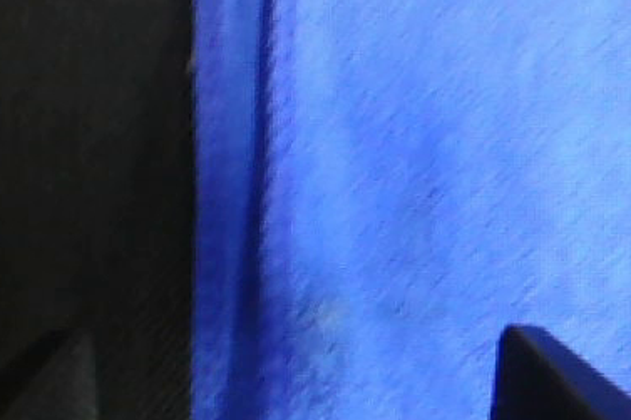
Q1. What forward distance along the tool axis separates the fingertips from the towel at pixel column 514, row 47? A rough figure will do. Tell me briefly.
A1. Something like 57 millimeters.

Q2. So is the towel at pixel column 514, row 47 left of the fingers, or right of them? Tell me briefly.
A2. The towel at pixel column 514, row 47? right.

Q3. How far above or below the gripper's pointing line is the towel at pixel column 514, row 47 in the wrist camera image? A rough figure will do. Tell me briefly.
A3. 38 millimeters up in the wrist view.

